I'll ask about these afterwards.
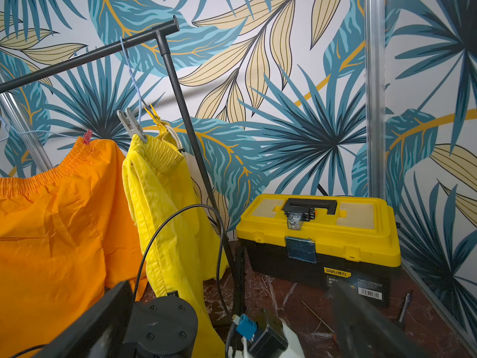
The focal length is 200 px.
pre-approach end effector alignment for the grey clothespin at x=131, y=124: 6in to the left / 1in up
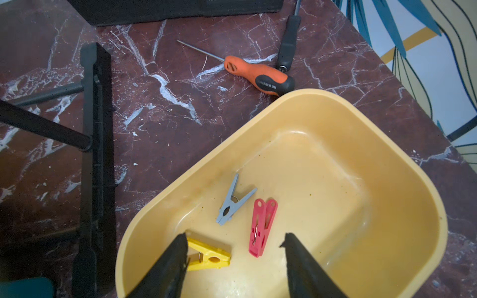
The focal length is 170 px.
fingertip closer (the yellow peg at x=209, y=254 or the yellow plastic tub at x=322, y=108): the yellow peg
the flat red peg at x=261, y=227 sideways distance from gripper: 1in to the right
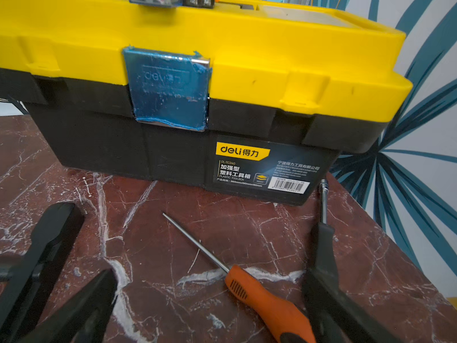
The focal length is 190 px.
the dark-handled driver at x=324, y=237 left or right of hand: right
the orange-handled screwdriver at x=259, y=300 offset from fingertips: 2in to the right / 3in down / 1in forward
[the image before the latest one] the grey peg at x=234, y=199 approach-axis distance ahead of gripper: 3in
